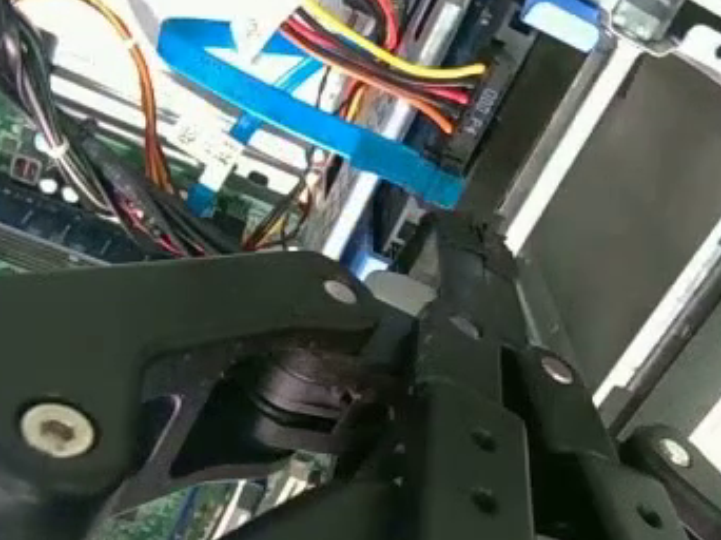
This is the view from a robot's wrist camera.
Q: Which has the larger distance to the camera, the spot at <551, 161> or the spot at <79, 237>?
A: spot at <79, 237>
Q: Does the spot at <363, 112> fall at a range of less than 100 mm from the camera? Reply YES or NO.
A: NO.
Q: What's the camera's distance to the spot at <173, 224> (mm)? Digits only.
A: 290
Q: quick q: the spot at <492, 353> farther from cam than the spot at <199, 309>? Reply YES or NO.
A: YES.
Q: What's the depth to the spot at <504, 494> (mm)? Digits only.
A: 82
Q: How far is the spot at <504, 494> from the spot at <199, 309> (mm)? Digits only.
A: 39
